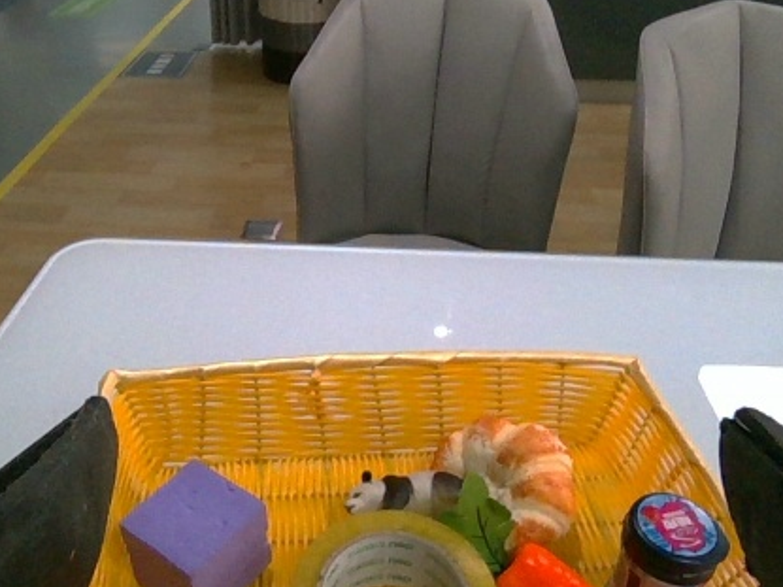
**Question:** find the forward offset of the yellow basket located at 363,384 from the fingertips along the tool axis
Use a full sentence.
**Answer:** Counting only the direction the gripper points, the yellow basket located at 363,384 is ahead of the jaw tips by 33.9 cm.

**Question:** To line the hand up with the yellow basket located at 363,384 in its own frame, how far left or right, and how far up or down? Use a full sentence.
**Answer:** Aligning the claw with the yellow basket located at 363,384 in the gripper frame takes 0.6 cm to the right and 26.4 cm down.

